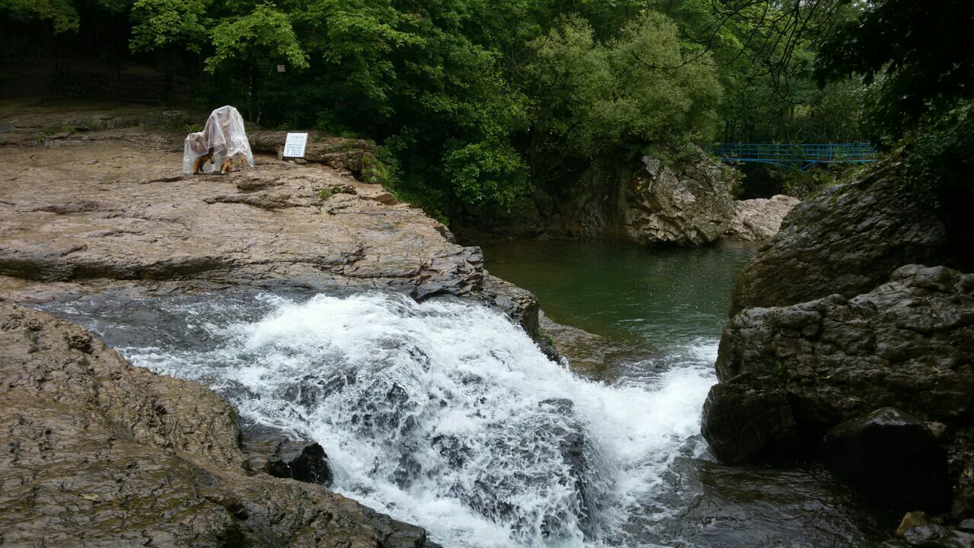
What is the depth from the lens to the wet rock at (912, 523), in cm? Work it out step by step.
Opposite edges: (895, 532), (927, 516)
Physical span parallel to the image plane ≈ 35.4 cm
Span in the image = √((927 − 895)² + (532 − 516)²) = 36 px
Focal length ≈ 670 px
Distance = focal length × physical span ÷ span in the image = 670 × 35.4 ÷ 36 = 658.8 cm
